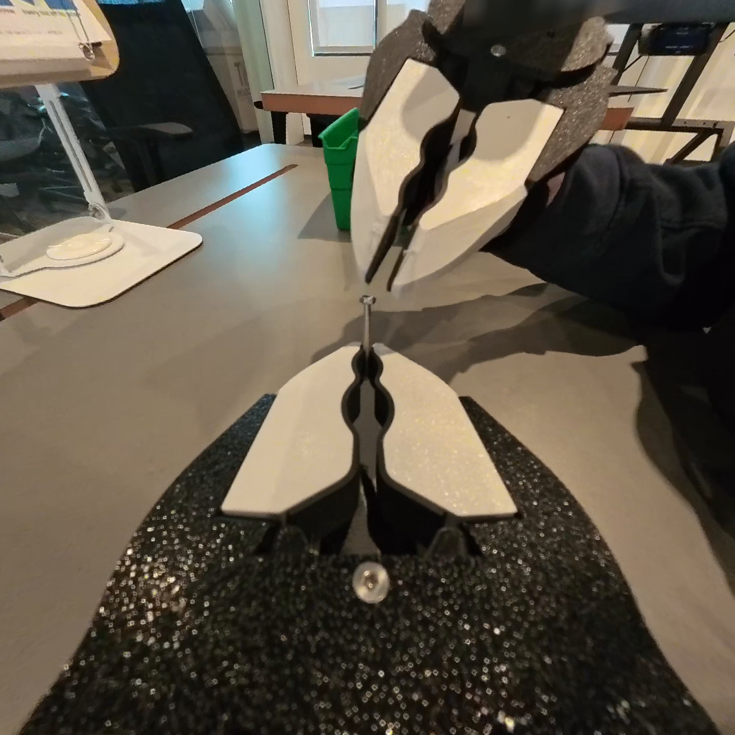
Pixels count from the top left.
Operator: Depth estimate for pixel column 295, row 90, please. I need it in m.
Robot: 0.747
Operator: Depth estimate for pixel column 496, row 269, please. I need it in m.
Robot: 0.337
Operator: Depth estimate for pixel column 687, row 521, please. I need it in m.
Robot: 0.159
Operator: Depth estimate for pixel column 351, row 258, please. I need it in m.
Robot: 0.358
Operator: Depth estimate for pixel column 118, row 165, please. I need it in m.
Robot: 2.680
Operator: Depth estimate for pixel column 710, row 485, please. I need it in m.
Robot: 0.172
